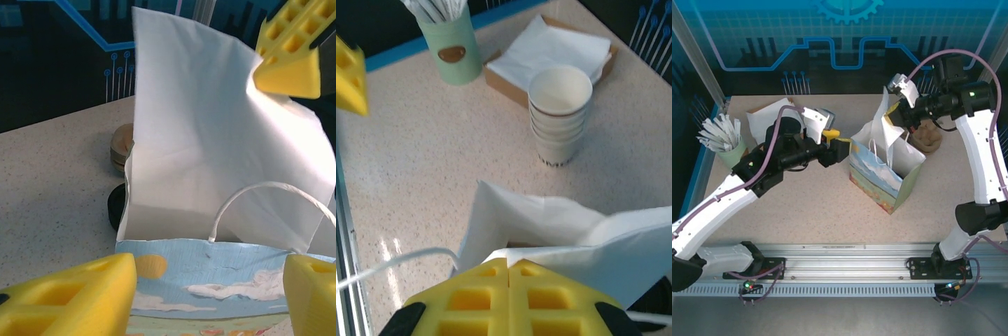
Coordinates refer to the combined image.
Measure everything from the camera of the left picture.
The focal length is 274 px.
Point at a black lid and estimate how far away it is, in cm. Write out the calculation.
Pixel: (115, 206)
Opposite edges: (114, 229), (117, 186)
Size in pixels = √((117 − 114)² + (229 − 186)²) = 43 px
Physical size ≈ 7.2 cm
Depth = focal length × physical size ÷ size in pixels = 274 × 7.2 ÷ 43 = 45.9 cm
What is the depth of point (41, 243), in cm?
42.5
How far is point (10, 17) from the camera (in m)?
0.450
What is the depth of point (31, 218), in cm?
44.8
